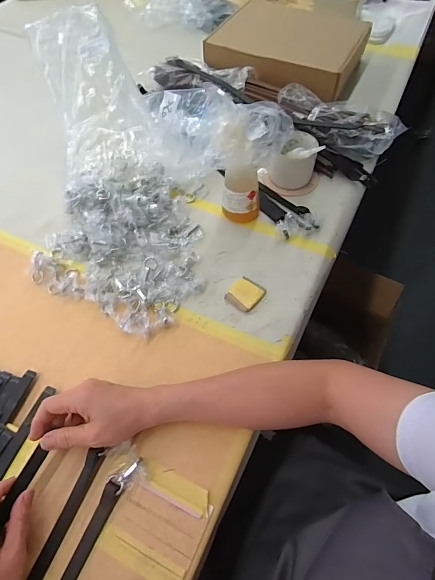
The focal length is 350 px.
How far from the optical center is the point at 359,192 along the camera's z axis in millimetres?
660

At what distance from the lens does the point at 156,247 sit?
571 millimetres

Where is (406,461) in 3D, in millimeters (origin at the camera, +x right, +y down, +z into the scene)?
(163, 148, 299)

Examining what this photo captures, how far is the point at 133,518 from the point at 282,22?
1.019m

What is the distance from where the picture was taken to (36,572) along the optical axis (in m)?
0.369

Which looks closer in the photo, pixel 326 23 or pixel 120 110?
pixel 120 110

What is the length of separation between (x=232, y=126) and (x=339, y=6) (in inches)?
28.61

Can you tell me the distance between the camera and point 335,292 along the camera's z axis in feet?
3.996

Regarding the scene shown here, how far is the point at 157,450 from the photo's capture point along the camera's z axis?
0.428 metres

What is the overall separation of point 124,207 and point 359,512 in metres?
0.533

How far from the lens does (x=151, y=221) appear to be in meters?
0.594

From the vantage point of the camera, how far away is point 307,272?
1.830 feet

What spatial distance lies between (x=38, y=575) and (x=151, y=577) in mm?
121

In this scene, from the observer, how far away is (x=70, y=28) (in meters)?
0.582

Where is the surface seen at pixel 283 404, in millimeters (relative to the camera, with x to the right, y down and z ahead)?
(75, 131, 394)

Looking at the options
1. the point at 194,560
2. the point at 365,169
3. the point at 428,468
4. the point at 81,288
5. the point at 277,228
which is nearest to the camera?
the point at 428,468

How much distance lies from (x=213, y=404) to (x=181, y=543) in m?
0.150

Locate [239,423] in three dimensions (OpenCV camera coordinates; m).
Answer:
(0.025, 0.154, 0.402)

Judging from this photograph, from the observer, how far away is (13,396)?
0.458 meters

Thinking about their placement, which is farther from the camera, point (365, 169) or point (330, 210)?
point (365, 169)

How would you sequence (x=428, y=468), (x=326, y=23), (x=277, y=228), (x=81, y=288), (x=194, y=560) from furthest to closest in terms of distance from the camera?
(x=326, y=23) → (x=277, y=228) → (x=81, y=288) → (x=194, y=560) → (x=428, y=468)

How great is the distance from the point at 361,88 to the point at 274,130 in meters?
0.481

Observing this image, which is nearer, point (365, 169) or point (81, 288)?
point (81, 288)
